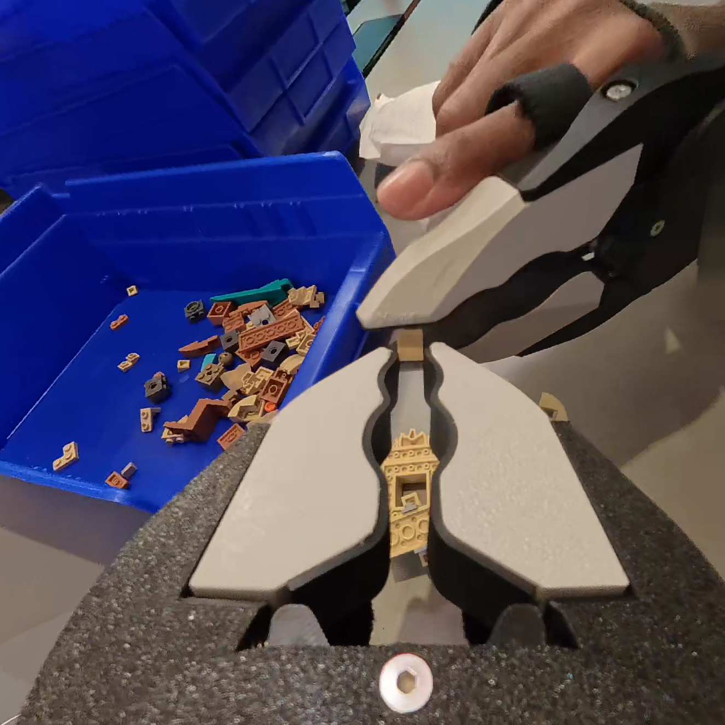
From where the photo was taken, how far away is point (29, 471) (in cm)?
18.4

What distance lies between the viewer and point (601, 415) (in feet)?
0.71

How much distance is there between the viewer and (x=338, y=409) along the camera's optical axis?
0.10 metres

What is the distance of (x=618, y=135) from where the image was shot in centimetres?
11.2

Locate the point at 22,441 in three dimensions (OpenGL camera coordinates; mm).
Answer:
(-252, -62, -366)

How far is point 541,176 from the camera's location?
11.4 centimetres

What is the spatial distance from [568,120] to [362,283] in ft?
0.51

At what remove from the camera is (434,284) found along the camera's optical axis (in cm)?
12.6

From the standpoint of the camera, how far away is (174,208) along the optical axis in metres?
0.35

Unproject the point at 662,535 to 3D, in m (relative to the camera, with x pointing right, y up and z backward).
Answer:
(0.049, -0.028, -0.064)

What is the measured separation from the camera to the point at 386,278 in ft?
0.43

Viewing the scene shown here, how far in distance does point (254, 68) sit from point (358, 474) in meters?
0.33

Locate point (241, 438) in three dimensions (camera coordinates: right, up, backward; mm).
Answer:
(-24, -16, -94)

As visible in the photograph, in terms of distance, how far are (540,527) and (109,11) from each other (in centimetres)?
35.1

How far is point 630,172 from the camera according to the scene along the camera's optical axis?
0.12m

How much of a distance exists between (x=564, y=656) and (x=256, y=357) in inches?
11.72
